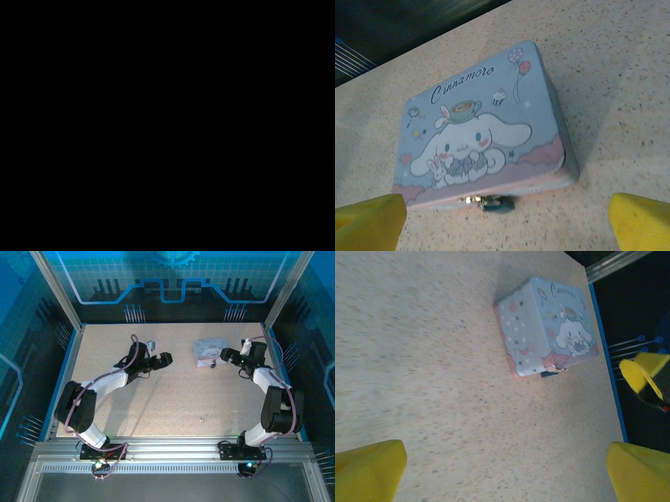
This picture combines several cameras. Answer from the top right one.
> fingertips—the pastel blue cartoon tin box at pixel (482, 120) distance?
~9.8 cm
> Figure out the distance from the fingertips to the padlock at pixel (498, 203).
~10.7 cm
